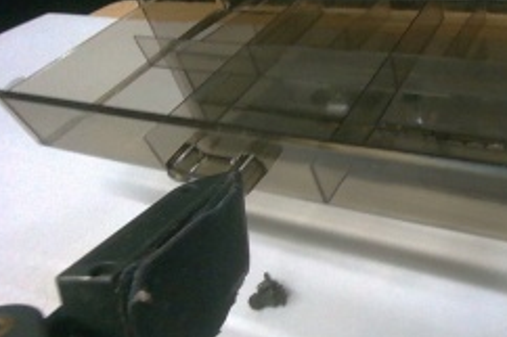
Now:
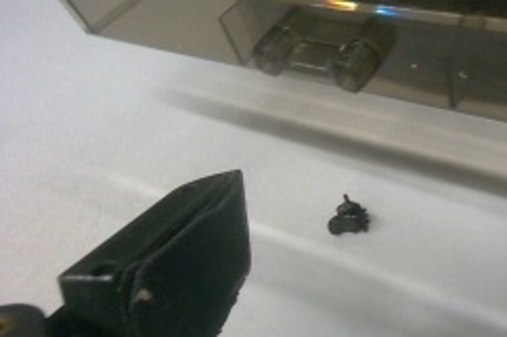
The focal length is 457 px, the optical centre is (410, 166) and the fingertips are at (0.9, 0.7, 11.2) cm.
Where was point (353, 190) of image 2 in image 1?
[274, 268]
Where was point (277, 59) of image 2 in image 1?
[185, 171]
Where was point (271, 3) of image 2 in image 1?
[181, 126]
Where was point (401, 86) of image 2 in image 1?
[288, 187]
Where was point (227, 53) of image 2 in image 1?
[154, 161]
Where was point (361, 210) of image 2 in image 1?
[279, 286]
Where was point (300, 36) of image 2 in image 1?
[205, 151]
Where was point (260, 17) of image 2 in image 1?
[175, 136]
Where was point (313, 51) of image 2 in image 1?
[214, 163]
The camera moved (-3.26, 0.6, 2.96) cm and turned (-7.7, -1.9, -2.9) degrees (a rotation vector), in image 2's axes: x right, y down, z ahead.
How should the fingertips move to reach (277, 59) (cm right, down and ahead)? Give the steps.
In image 1: (185, 171)
Lens distortion: small
With the camera's turn undone = (185, 171) rotated by (7.7, 1.9, 2.9) degrees = (203, 99)
Shift in x = 203 - 277 = -74 px
Pixels from centre = 203 - 410 = -207 px
Depth = (focal length * move right - pixels from centre * move ahead) / shift = (457 * (-3.26) - (-207) * 2.96) / (-74) = (-1489.82 - (-612.72)) / (-74) = -877.1 / (-74) = 11.9 cm
Right of the camera = (x - centre x) * depth / focal length = (277 - 410) * 11.9 / 457 = -3.5 cm
Down from the camera = (y - centre y) * depth / focal length = (59 - 166) * 11.9 / 457 = -2.8 cm
From the fingertips = (right, down, depth) - fingertips = (-3.5, -2.8, 11.9) - (0.9, 0.7, 11.2) = (-4.4, -3.5, 0.7) cm
Would closing now pinch that exact spot? no
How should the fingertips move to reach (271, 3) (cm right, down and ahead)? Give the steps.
In image 1: (181, 126)
Lens distortion: small
With the camera's turn undone = (181, 126) rotated by (7.7, 1.9, 2.9) degrees = (199, 53)
Shift in x = 199 - 271 = -72 px
Pixels from centre = 199 - 410 = -211 px
Depth = (focal length * move right - pixels from centre * move ahead) / shift = (457 * (-3.26) - (-211) * 2.96) / (-72) = (-1489.82 - (-624.56)) / (-72) = -865.26 / (-72) = 12.0 cm
Right of the camera = (x - centre x) * depth / focal length = (271 - 410) * 12.0 / 457 = -3.6 cm
Down from the camera = (y - centre y) * depth / focal length = (3 - 166) * 12.0 / 457 = -4.3 cm
From the fingertips = (right, down, depth) - fingertips = (-3.6, -4.3, 12.0) - (0.9, 0.7, 11.2) = (-4.5, -5.0, 0.8) cm
Would closing now pinch that exact spot? no
